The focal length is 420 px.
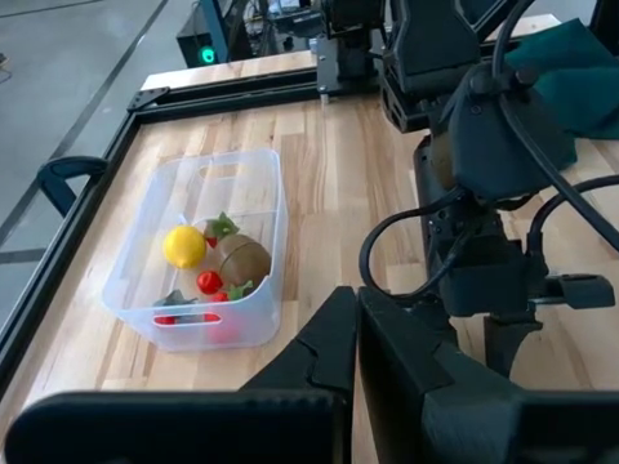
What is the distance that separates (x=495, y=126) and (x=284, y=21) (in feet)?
7.203

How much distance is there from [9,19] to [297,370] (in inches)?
232.16

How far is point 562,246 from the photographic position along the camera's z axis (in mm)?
398

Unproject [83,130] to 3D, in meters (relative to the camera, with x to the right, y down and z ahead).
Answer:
(-1.391, -0.623, 2.609)

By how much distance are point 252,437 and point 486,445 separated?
0.025 m

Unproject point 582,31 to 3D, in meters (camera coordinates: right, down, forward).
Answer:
(0.343, -0.252, 0.510)

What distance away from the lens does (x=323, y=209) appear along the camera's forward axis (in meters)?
0.498

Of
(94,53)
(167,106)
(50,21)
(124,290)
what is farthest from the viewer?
(50,21)

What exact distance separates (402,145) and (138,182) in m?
0.373

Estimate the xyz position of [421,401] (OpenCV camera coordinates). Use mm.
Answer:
(16, 25, 60)

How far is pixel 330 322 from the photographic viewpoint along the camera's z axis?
8.2 centimetres

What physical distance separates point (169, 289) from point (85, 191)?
0.750 ft

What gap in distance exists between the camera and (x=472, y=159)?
0.232 meters

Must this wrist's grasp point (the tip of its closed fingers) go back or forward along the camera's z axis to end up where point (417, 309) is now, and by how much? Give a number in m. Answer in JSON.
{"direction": "forward", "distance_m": 0.194}

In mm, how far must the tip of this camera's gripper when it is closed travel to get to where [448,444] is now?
58

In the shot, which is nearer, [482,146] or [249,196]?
[482,146]

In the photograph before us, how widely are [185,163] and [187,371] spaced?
0.329 m

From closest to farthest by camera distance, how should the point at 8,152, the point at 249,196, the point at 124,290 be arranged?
the point at 124,290, the point at 249,196, the point at 8,152

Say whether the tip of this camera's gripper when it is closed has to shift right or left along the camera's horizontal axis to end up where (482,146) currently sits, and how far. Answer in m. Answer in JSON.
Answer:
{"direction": "right", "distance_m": 0.083}

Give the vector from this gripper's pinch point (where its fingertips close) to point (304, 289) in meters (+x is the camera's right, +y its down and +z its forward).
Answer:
(-0.018, 0.038, 0.313)

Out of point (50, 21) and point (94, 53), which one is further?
point (50, 21)

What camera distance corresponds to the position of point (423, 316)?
30.1 centimetres

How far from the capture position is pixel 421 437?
0.199 ft

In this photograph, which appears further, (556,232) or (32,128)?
(32,128)

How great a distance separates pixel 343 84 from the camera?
647 millimetres

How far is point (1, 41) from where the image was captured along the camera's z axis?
4049 millimetres

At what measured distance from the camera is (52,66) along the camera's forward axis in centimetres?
343.2
